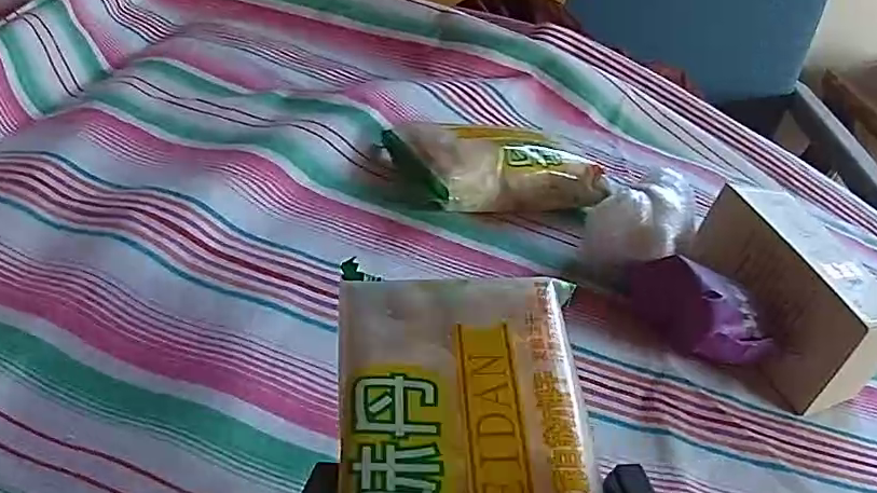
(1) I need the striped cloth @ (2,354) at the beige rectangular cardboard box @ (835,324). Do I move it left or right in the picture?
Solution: Right
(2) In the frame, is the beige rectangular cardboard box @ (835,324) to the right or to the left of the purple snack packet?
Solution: Right
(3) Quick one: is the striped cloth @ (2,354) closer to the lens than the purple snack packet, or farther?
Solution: Closer
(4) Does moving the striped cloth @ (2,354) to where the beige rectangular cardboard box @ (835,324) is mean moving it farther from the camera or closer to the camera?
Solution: Farther
